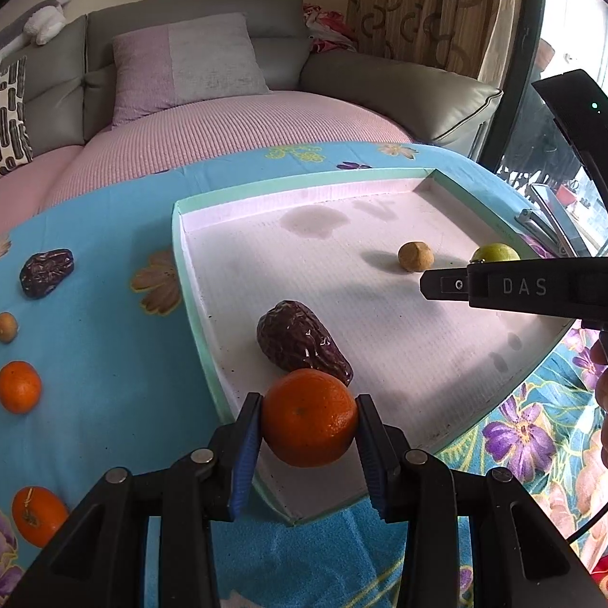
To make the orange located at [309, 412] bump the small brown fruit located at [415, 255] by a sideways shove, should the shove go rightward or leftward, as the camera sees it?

Rightward.

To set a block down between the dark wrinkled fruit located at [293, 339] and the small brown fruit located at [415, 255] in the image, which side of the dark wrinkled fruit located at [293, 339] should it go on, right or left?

Right.

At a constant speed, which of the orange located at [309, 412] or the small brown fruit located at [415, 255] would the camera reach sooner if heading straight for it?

The orange.

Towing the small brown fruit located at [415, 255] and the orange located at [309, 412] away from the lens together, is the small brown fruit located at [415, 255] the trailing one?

No.

